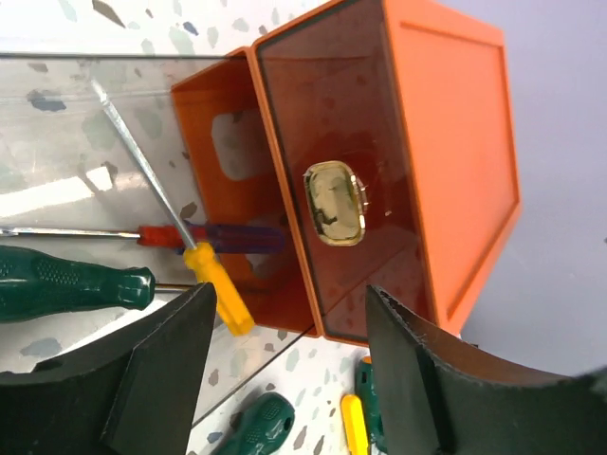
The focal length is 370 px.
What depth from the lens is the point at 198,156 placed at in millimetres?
240

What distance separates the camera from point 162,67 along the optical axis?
8.90 inches

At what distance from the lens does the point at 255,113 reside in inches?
11.09

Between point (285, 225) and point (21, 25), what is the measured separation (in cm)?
19.8

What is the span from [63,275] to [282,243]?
14.7cm

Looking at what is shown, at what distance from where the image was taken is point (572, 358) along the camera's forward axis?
0.629 m

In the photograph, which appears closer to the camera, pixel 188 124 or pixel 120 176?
pixel 120 176

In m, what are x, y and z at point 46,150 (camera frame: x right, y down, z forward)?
(-0.127, -0.039, 0.177)

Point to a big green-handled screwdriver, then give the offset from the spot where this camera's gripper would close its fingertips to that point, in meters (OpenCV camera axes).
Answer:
(71,282), offset (-0.094, -0.002, 0.009)

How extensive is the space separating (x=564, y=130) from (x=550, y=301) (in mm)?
282

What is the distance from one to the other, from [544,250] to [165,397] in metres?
0.643

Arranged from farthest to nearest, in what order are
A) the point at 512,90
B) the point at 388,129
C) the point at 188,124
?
1. the point at 512,90
2. the point at 188,124
3. the point at 388,129

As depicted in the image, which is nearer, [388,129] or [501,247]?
[388,129]

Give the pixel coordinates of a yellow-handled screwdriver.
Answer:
(216, 282)

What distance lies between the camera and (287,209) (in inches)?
7.86

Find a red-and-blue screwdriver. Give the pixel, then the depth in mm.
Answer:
(204, 235), 220 mm

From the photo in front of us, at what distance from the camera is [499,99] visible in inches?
11.78

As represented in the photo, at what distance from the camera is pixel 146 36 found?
21.9 centimetres

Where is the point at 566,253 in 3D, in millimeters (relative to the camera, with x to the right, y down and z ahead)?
(401, 36, 570)

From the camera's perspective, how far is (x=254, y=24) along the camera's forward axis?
289 millimetres
